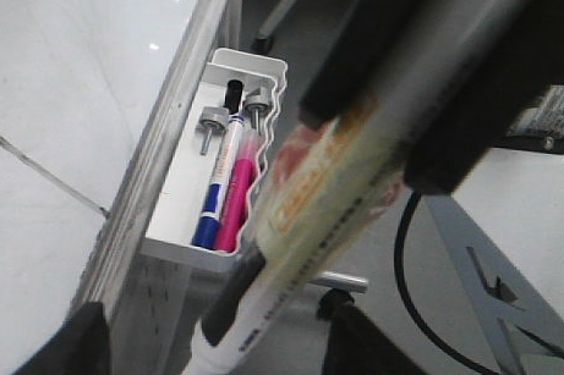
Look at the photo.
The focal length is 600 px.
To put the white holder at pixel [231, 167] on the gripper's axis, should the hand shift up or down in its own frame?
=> down
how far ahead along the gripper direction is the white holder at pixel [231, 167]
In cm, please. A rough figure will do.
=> 38 cm
